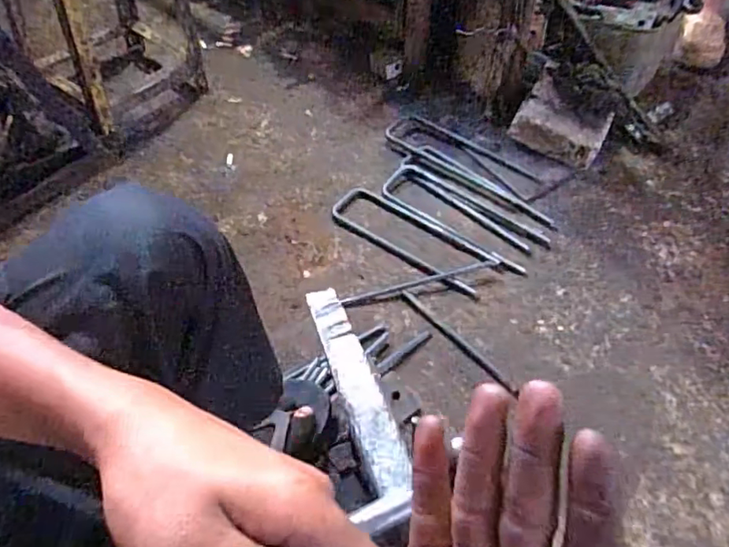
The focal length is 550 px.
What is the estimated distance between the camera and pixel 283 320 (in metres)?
1.04

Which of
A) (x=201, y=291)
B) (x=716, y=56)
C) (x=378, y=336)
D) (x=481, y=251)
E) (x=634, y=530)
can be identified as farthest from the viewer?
(x=716, y=56)

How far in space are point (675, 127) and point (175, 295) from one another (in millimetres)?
1386

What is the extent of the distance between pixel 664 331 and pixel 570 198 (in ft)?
1.16

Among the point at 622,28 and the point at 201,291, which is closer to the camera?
the point at 201,291

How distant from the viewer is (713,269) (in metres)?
1.14

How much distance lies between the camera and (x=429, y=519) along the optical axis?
230 millimetres

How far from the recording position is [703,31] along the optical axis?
1.45 m

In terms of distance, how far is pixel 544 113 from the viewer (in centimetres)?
126.3

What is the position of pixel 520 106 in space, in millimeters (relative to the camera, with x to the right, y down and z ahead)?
(364, -391, 1289)

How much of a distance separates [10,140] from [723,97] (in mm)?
1789

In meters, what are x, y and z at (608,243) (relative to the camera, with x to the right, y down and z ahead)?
(0.514, -0.062, 1.165)

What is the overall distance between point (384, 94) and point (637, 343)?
33.78 inches

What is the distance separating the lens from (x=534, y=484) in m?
0.20

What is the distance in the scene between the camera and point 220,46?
1.64 meters

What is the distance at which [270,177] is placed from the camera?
50.79 inches

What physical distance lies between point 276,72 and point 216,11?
1.083ft

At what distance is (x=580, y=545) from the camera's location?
19.2cm

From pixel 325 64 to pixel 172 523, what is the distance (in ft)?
4.94

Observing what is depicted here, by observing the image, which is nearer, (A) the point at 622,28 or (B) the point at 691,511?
(B) the point at 691,511

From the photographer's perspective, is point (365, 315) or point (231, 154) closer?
point (365, 315)

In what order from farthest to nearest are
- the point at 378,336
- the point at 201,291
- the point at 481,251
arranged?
1. the point at 481,251
2. the point at 378,336
3. the point at 201,291

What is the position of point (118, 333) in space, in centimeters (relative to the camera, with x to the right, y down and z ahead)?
(-15.0, 3.6, 33.6)
